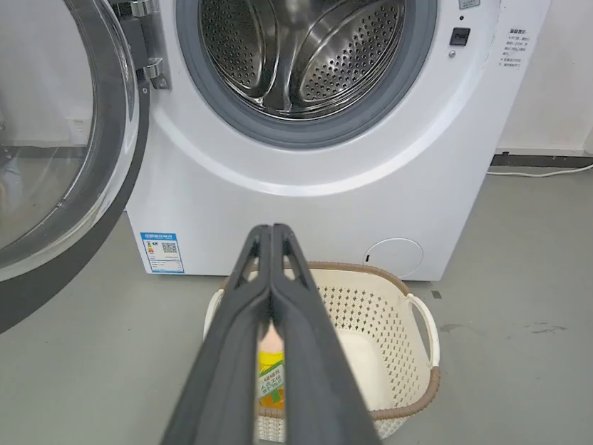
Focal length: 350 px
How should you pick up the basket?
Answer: Grip it firmly by a handle or the rim and lift it slowly, keeping it level so nothing tips out.
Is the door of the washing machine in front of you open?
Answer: Yes, it's open.
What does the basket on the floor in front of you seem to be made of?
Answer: It seems to be made of cream-coloured plastic with small holes in it.
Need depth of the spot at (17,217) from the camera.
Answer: 31.7 centimetres.
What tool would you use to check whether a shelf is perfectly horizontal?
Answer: A spirit level.
